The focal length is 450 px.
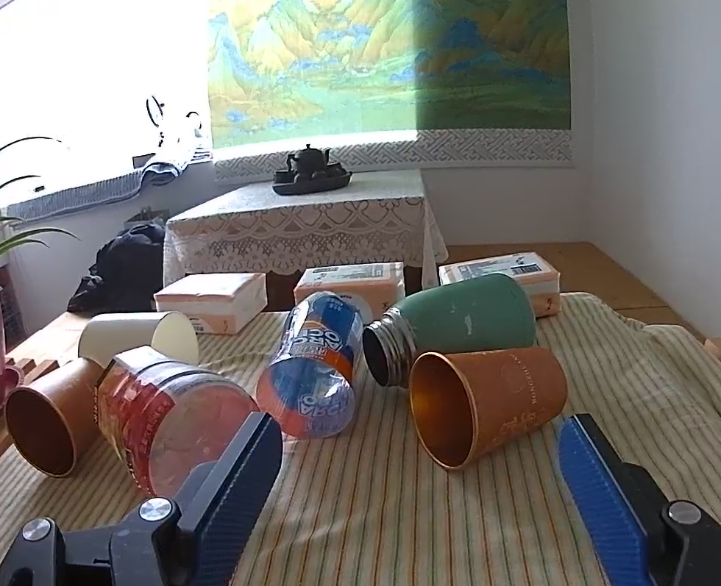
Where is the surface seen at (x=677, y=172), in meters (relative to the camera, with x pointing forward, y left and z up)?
(0.985, -0.856, 0.339)

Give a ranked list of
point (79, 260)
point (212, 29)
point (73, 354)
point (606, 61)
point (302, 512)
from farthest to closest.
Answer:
point (79, 260) → point (212, 29) → point (606, 61) → point (73, 354) → point (302, 512)

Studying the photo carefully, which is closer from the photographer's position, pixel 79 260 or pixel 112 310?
pixel 112 310

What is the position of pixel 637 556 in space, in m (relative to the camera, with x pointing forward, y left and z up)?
(0.058, -0.046, -0.046)

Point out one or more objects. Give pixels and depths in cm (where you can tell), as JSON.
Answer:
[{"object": "white cup", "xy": [141, 340]}, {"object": "green flask", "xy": [461, 322], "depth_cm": 30.7}, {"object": "blue bottle", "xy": [314, 370], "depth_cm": 28.7}]

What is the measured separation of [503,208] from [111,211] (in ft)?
5.807

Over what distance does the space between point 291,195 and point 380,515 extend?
3.788ft

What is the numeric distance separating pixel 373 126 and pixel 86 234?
149.6cm

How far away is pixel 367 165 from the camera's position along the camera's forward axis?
5.642ft

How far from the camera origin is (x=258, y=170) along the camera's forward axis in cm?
175.3

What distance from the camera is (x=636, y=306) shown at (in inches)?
44.14

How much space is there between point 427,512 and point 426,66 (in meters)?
1.658

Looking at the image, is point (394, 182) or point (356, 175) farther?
point (356, 175)

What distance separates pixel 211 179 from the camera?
1792 millimetres

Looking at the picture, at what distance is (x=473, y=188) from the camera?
1710 mm

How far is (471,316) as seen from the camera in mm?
310

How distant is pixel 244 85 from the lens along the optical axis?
1647mm

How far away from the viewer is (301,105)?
1658mm
